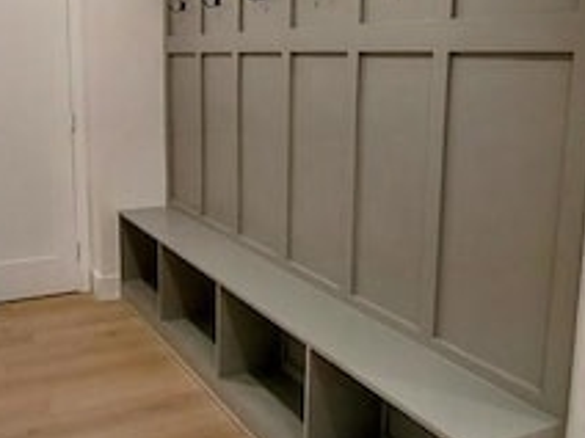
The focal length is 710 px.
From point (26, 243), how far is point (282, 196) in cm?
190

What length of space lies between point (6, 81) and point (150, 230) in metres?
1.18

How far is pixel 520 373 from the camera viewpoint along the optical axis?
1.92m

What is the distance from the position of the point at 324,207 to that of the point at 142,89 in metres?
1.79

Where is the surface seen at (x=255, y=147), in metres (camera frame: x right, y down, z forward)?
(-0.17, -0.32, 3.12)

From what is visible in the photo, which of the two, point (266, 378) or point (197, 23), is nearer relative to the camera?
point (266, 378)

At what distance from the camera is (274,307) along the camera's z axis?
2575 mm

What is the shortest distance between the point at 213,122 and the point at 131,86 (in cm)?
74

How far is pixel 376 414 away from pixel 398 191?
793 mm

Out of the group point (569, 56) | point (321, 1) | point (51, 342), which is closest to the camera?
point (569, 56)

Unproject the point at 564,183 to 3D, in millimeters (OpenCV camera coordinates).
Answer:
(650, -90, 1736)

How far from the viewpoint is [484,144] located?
1946mm

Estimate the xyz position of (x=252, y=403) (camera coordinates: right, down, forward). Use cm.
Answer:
(-16, 71, 278)

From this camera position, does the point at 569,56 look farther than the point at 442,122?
No

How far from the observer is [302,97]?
2.75 metres

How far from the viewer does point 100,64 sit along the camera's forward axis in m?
3.86

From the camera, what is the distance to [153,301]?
3869 mm

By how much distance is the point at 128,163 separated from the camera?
4.06 m

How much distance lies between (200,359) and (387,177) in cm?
136

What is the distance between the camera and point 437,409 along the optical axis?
1868 millimetres

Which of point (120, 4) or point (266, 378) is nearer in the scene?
point (266, 378)

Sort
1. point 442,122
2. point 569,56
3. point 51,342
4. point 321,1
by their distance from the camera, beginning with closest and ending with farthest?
point 569,56 < point 442,122 < point 321,1 < point 51,342

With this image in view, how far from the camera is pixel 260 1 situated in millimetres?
2965
